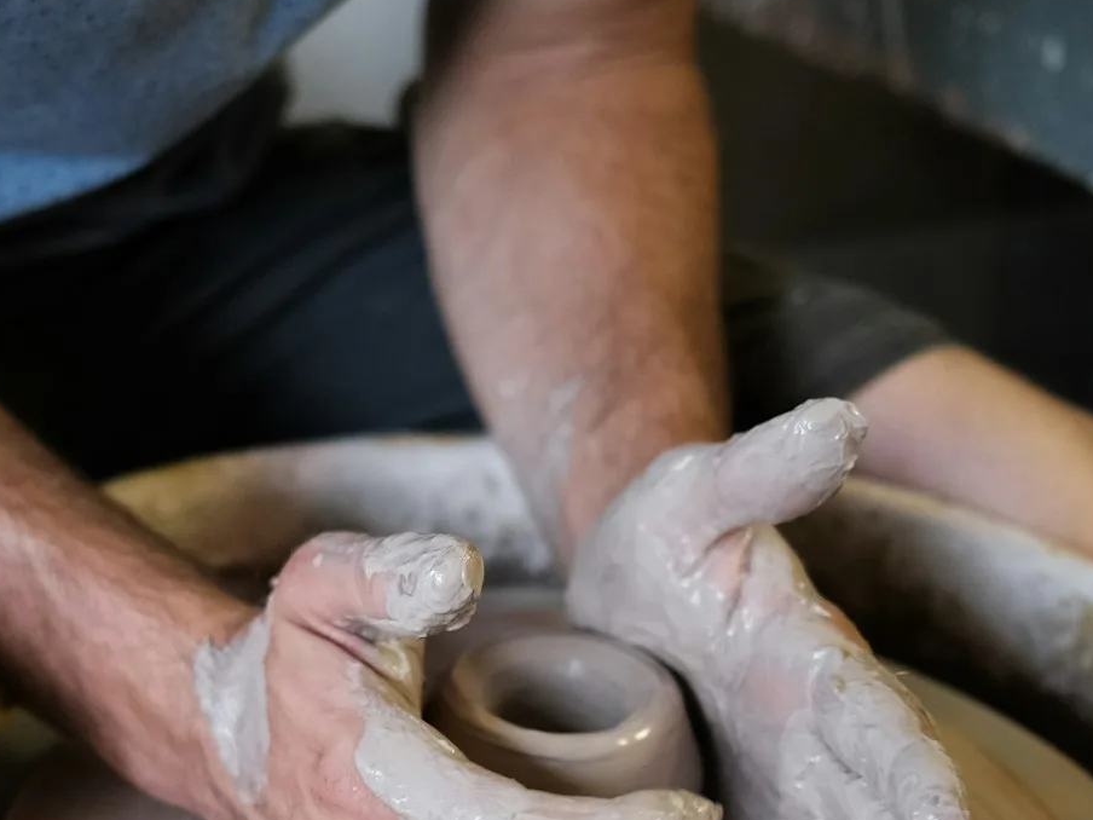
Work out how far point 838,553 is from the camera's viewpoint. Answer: 89.7 centimeters
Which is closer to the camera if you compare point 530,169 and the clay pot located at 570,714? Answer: the clay pot located at 570,714
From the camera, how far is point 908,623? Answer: 89.8 centimeters
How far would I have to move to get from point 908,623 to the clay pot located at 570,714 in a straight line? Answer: 21.2 centimeters
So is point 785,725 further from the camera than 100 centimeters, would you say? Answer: no
